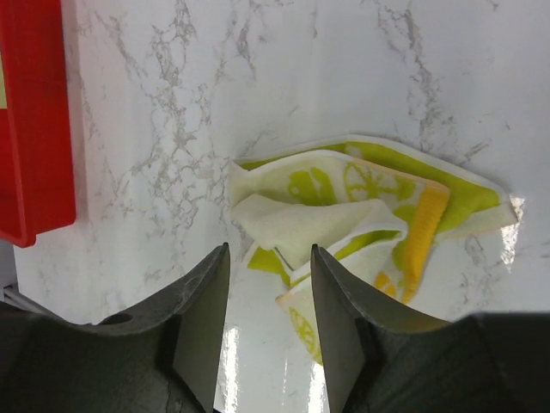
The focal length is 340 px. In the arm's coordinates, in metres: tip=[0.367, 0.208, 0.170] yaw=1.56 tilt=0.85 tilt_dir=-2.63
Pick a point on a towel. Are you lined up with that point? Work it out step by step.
Towel: at (426, 200)
Where the gripper would land if lowered straight down: (338, 219)
Error right in the picture: about 0.050 m
Error up in the picture: about 0.011 m
Picture right, in the arm's axes = (cos(yaw), sin(yaw)) = (cos(1.56), sin(1.56)) = (0.011, 1.000)
Picture up, in the arm's axes = (-sin(yaw), cos(yaw)) = (-1.000, 0.011)
Move = error right * picture right + error up * picture up = 0.050 * (0.011, 1.000) + 0.011 * (-1.000, 0.011) = (-0.010, 0.050) m
Target = tip + move = (0.367, 0.208) + (-0.010, 0.050) = (0.357, 0.258) m
Distance to move = sqrt((-0.010)^2 + 0.050^2) = 0.051 m
Lined up (within 0.02 m)? 0.051 >= 0.02, so no
